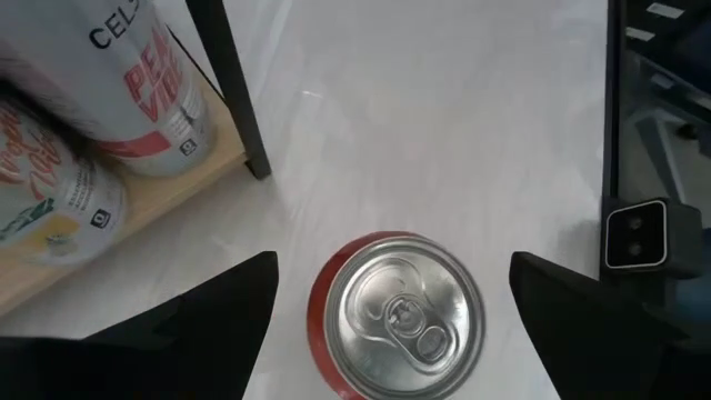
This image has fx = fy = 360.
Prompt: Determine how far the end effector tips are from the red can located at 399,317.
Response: 1.7 centimetres

